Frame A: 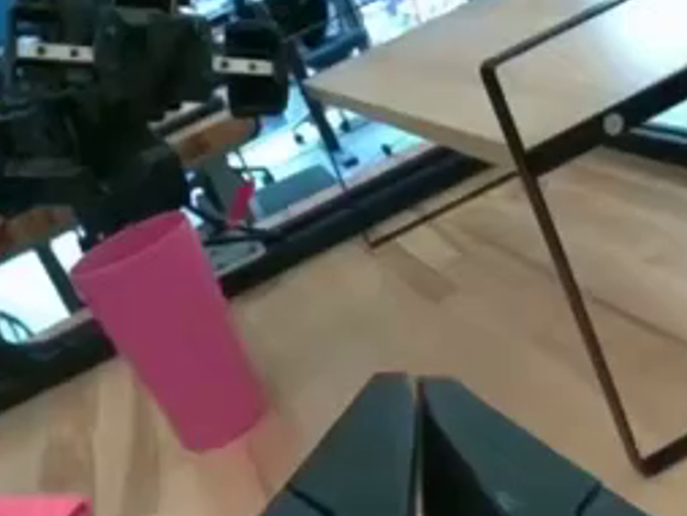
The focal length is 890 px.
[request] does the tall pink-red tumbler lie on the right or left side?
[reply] Left
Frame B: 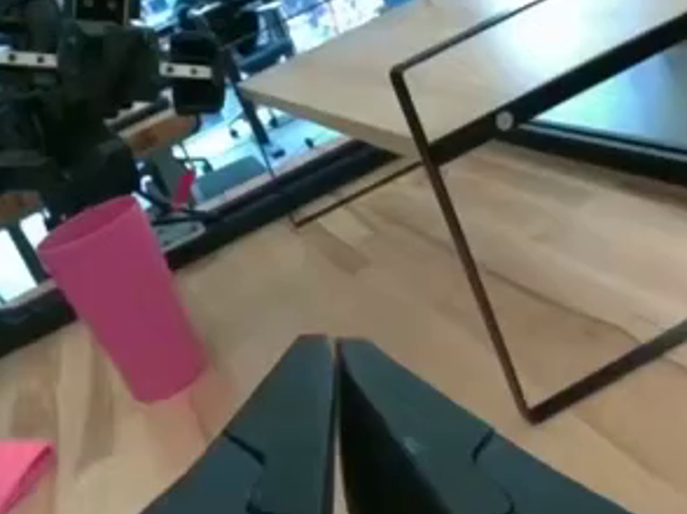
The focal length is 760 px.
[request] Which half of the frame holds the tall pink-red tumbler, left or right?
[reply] Left
